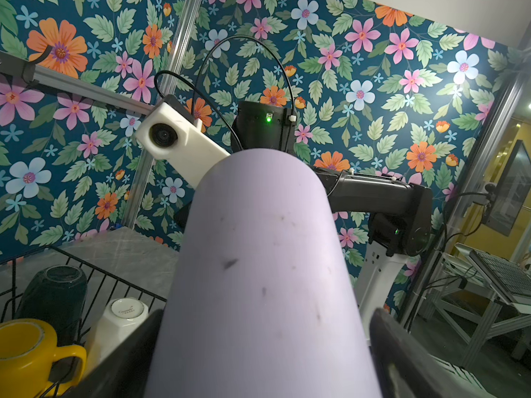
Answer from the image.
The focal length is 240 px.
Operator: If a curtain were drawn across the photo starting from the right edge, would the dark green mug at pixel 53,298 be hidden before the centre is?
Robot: No.
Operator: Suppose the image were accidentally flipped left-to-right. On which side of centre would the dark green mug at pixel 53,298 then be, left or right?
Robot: Right.
